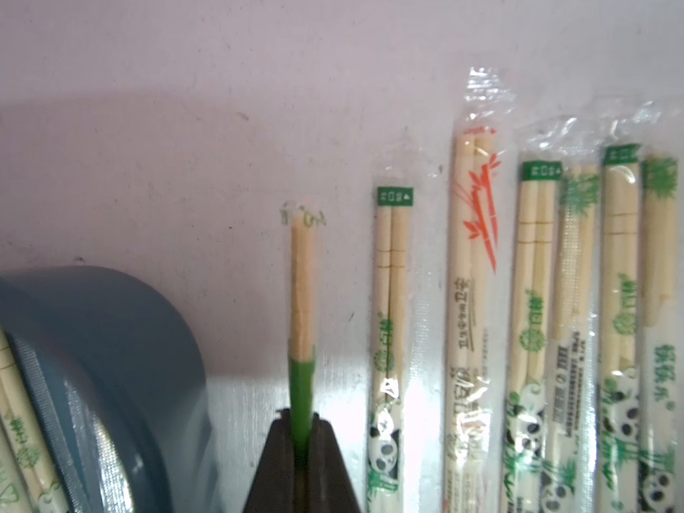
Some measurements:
**What is the distance between the camera and the table seen at 75,110?**
About 103 millimetres

**What depth does the camera see point 46,14 at?**
About 99 millimetres

**I'd like the distance from the camera to point 619,359.**
About 131 millimetres

**For this image, determine the depth of point 676,198.**
About 128 millimetres

**Find the depth of point 315,341.**
About 120 millimetres

**What's the camera's distance to point 522,59?**
About 119 millimetres

**In this picture, how far from the camera is point 424,436?**
About 129 millimetres

